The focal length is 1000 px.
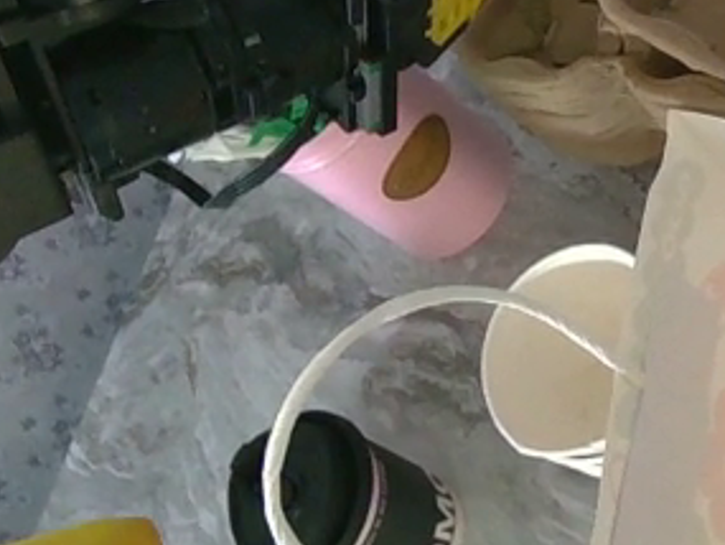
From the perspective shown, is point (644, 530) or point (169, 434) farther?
point (169, 434)

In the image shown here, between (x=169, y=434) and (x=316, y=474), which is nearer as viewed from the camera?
(x=316, y=474)

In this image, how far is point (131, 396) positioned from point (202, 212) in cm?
16.1

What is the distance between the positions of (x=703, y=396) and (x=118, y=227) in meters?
0.742

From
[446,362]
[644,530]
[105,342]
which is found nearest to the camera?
[644,530]

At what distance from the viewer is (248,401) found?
2.485 feet

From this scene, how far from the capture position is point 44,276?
90.9 centimetres

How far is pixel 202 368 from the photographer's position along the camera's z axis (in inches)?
31.75

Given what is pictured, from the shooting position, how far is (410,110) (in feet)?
1.935

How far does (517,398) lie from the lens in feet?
1.372

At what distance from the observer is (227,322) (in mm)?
808

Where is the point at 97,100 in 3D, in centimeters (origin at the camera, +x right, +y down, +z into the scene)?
(-8.9, -5.9, 35.4)

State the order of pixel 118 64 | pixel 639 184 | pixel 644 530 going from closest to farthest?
pixel 644 530 < pixel 118 64 < pixel 639 184

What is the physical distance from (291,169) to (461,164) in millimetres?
109

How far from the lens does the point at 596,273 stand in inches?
16.62

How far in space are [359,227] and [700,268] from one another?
1.557 ft

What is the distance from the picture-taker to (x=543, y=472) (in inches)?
22.47

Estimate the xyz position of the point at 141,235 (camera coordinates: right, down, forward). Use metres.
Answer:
(-0.202, -0.036, 0.971)

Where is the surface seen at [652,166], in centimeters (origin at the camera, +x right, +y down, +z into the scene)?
(17.9, -6.5, 59.5)

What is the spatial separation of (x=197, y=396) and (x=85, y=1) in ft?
1.636

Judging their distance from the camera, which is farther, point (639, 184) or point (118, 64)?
point (639, 184)

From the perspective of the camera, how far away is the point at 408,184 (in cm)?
61.1

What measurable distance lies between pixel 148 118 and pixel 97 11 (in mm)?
42
